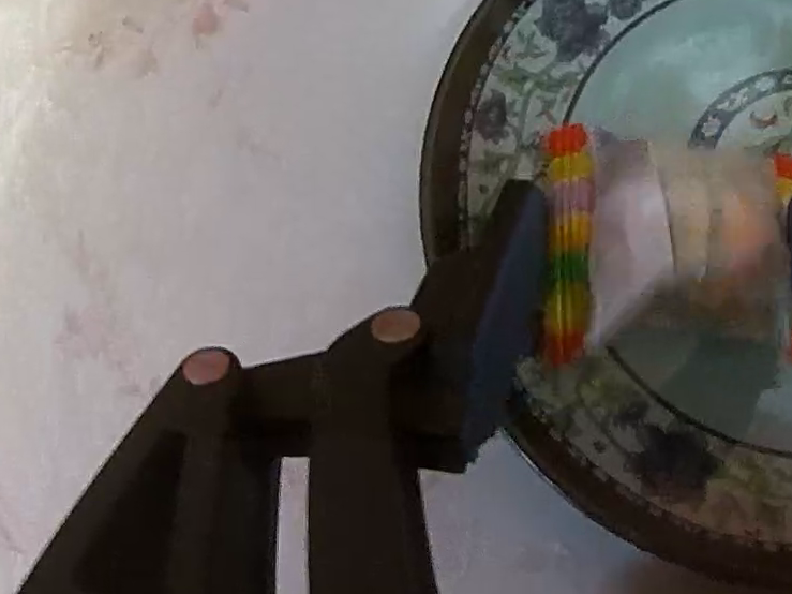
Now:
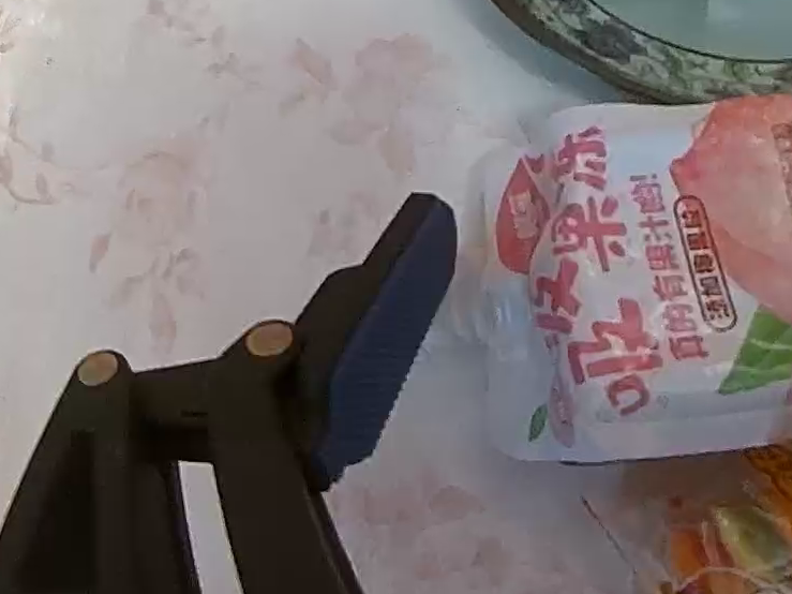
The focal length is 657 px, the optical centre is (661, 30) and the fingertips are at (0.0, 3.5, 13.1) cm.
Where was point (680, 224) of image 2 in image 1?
out of view
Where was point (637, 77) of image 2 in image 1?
[717, 530]
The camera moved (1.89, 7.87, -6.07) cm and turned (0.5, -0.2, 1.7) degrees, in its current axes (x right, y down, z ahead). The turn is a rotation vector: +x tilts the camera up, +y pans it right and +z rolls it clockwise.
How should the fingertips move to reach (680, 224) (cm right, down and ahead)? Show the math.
Same point in image 1: out of view, so can't triangulate
Depth by eye ≈ 11.2 cm
Right of the camera = (x - centre x) · depth / focal length = (680 - 661) · 11.2 / 657 = 0.3 cm
Down from the camera = (y - centre y) · depth / focal length = (224 - 30) · 11.2 / 657 = 3.3 cm
Offset = (right, down, depth) - fingertips = (0.3, 3.3, 11.2) - (0.0, 3.5, 13.1) = (0.3, -0.2, -1.9) cm
If I closed now, would that point be between the fingertips? yes
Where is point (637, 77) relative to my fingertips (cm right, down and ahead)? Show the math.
Same point in image 1: (717, 530)
Lens distortion: too large to triangulate
Depth by eye ≈ 15.2 cm
Right of the camera = (x - centre x) · depth / focal length = (637 - 661) · 15.2 / 657 = -0.6 cm
Down from the camera = (y - centre y) · depth / focal length = (77 - 30) · 15.2 / 657 = 1.1 cm
Offset = (right, down, depth) - fingertips = (-0.6, 1.1, 15.2) - (0.0, 3.5, 13.1) = (-0.6, -2.4, 2.1) cm
If I closed now, would that point be between the fingertips? no
